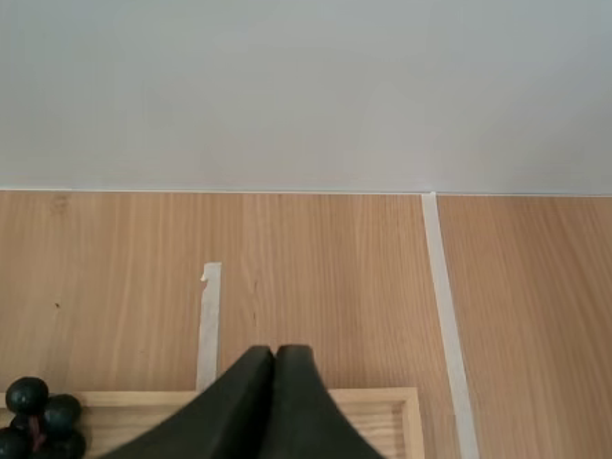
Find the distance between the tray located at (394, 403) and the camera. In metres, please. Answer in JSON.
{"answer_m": 0.329}
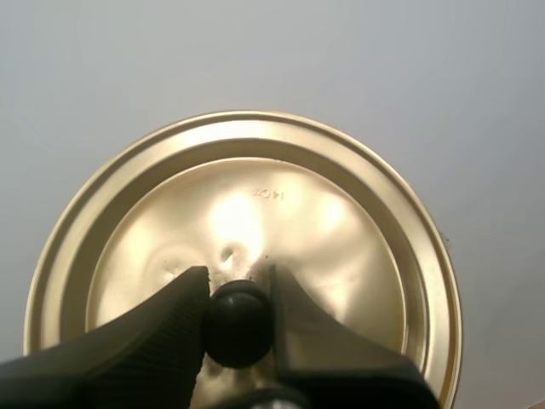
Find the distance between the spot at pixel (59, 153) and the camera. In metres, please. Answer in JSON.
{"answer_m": 0.277}
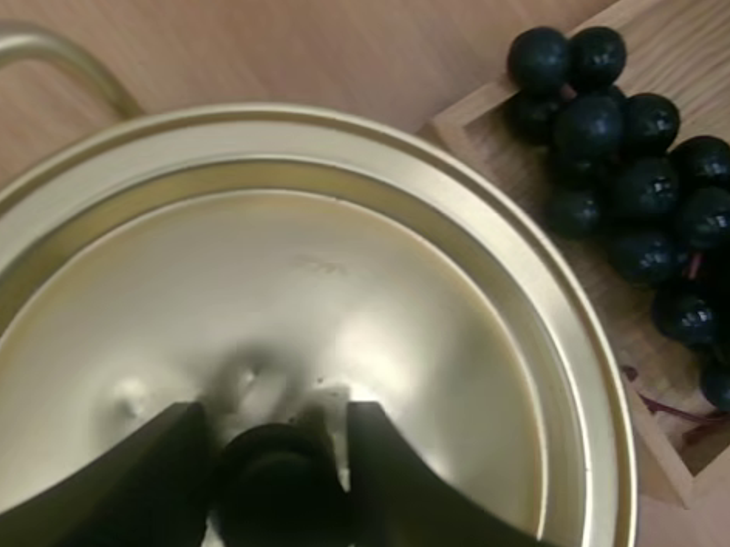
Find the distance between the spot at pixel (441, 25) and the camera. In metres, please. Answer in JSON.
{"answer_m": 0.234}
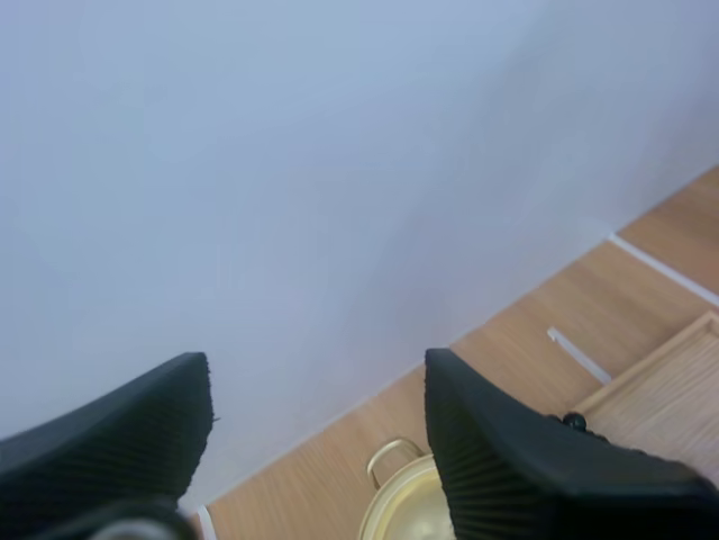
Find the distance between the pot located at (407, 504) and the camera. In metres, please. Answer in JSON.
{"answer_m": 0.381}
